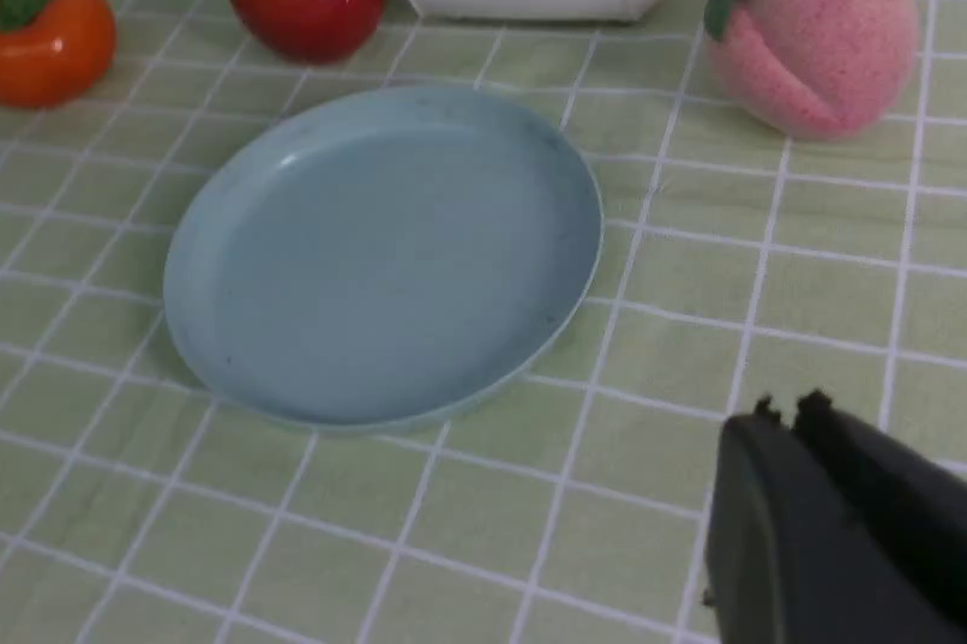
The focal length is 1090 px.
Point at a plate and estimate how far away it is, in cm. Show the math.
Location: (386, 260)
Endpoints: (162, 281), (601, 232)
Size in pixels = √((601 − 162)² + (281 − 232)²) = 442 px
Real size ≈ 18.6 cm
Depth = focal length × real size ÷ size in pixels = 1090 × 18.6 ÷ 442 = 45.9 cm
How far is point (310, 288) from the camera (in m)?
0.463
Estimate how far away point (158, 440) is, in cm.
43.4
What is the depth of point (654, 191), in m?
0.451
